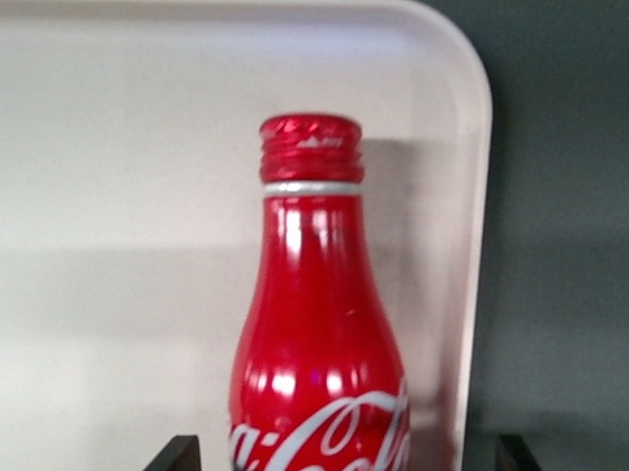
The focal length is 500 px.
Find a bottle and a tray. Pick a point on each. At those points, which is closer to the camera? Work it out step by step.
Bottle: at (318, 385), depth ≈ 13.1 cm
Tray: at (110, 109), depth ≈ 18.3 cm
Depths: 13.1 < 18.3
Closer to the camera: bottle
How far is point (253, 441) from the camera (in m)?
0.14
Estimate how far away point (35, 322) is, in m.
0.19
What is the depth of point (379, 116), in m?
0.17
